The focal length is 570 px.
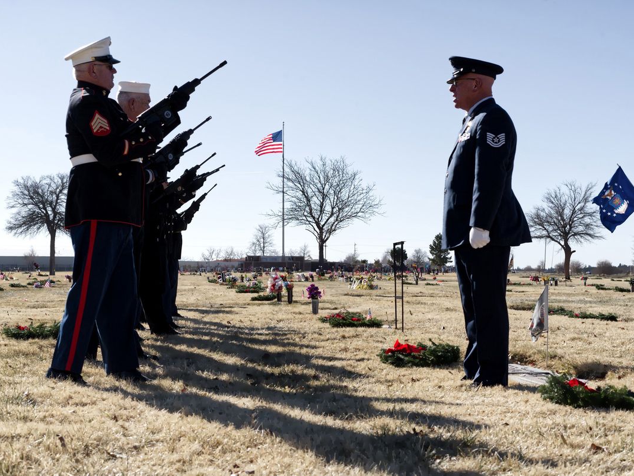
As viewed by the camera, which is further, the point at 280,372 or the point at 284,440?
the point at 280,372

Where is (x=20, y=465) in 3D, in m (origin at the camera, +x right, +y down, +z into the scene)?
(-1.23, 0.94, 2.36)

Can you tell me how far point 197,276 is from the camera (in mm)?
52951

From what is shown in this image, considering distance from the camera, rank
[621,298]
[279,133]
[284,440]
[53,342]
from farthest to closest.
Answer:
[279,133] → [621,298] → [53,342] → [284,440]

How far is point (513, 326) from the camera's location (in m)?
9.48

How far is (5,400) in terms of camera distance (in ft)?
11.2

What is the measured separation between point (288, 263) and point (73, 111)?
72.5 metres

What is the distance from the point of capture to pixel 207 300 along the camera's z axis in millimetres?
18432

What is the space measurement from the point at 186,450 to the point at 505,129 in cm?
345

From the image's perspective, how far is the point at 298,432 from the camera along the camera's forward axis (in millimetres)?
3058

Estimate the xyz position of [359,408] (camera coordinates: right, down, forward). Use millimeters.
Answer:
(280, 1119, 3739)

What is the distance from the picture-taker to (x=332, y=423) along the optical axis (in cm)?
333

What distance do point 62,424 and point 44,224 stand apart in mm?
64067

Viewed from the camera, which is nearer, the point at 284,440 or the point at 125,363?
the point at 284,440

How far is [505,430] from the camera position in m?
3.14

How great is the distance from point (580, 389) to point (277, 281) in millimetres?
13173

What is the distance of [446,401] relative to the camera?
415cm

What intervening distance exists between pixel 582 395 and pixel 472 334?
1.14 m

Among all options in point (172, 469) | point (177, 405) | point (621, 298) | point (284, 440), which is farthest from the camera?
point (621, 298)

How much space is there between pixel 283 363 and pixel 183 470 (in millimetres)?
3640

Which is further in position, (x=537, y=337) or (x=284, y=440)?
(x=537, y=337)

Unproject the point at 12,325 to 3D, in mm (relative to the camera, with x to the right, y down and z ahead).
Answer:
(-4702, 1350, 8782)

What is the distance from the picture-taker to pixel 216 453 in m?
2.65
